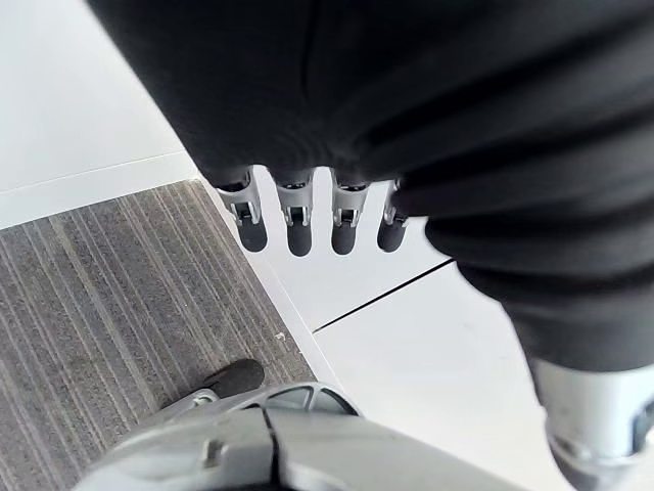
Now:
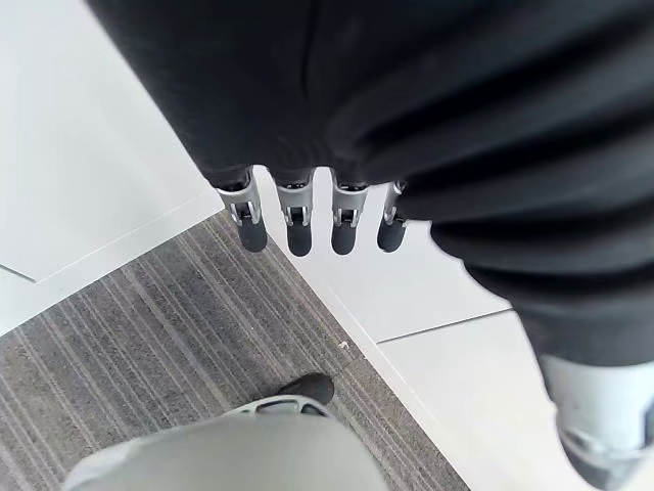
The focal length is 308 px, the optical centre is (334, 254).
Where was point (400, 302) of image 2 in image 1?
[341, 276]
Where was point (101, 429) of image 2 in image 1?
out of view
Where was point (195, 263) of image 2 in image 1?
[135, 228]
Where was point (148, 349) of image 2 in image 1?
[61, 307]
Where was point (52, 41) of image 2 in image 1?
out of view
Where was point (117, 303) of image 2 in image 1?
[35, 252]
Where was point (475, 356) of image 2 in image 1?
[402, 325]
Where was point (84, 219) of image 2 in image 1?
[28, 139]
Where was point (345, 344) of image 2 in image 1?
[282, 335]
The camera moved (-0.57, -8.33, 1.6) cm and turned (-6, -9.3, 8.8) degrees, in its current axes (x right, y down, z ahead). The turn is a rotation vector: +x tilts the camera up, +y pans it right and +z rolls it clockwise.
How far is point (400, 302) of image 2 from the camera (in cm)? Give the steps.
Match in image 1: (341, 276)
Lens distortion: small
Without the rotation = (341, 276) rotated by (6, 9.3, -8.8) degrees = (392, 239)
Shift in y = 239 - 302 = -63 px
Pixels from centre = 239 - 254 = -15 px
Depth = (focal length * move down - pixels from centre * move ahead) / shift = (308 * (-8.33) - (-15) * 1.6) / (-63) = (-2565.64 - (-24)) / (-63) = -2541.64 / (-63) = 40.3 cm
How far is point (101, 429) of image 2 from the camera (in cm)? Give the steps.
Match in image 1: out of view, so can't triangulate
Depth by eye ≈ 54.1 cm
